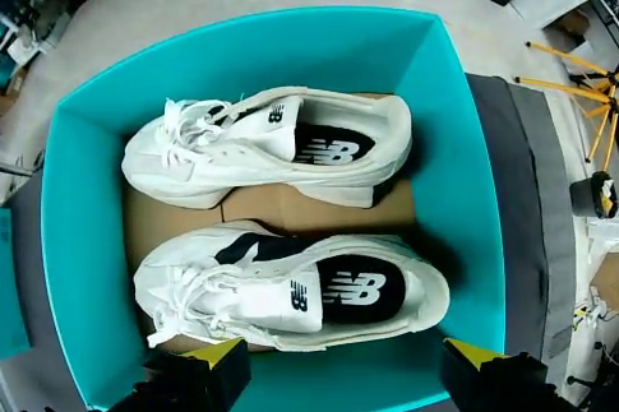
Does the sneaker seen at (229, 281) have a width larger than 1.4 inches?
Yes.
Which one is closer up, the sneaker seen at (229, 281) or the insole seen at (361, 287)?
The sneaker.
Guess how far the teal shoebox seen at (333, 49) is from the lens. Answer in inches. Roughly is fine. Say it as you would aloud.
Eight inches.
